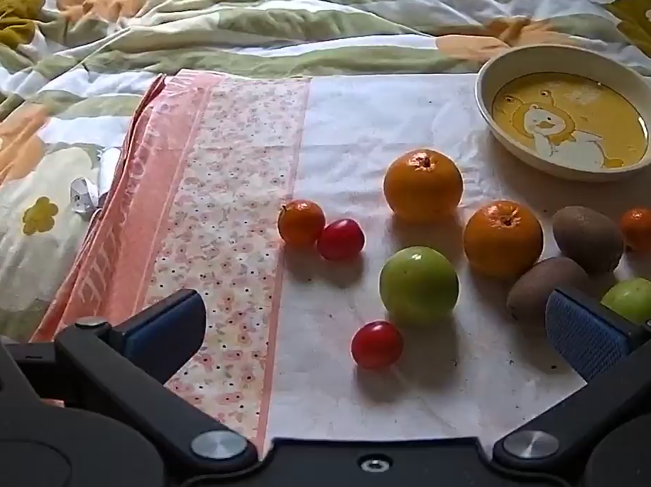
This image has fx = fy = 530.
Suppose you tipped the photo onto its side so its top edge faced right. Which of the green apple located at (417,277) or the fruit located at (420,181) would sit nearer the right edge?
The fruit
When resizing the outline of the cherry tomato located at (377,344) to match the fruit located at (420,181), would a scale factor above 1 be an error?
No
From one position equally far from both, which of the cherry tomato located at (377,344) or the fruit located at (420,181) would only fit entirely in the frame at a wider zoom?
The fruit
